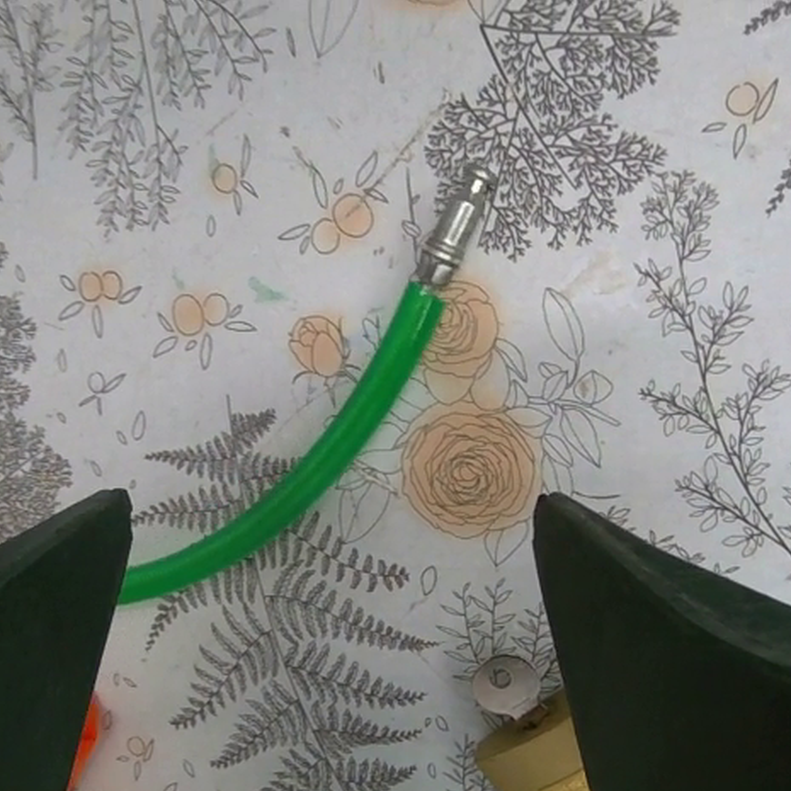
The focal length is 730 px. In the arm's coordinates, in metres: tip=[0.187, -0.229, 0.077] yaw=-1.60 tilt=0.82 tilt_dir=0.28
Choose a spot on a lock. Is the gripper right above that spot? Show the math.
Lock: pixel (528, 754)
Spot straight below the gripper: (410, 453)
Error right in the picture ≈ 0.036 m
Error up in the picture ≈ -0.081 m
Picture right, in the arm's axes = (cos(yaw), sin(yaw)) = (cos(-1.60), sin(-1.60)) = (-0.029, -1.000)
Picture up, in the arm's axes = (-sin(yaw), cos(yaw)) = (1.000, -0.029)
Move = error right · picture right + error up · picture up = 0.036 · (-0.029, -1.000) + (-0.081) · (1.000, -0.029) = (-0.082, -0.034) m
Goal = tip + move = (0.187, -0.229) + (-0.082, -0.034) = (0.105, -0.263) m
Length of the move = √((-0.082)² + (-0.034)²) = 0.089 m
Lined up (within 0.02 m)? 0.089 ≥ 0.02, so no
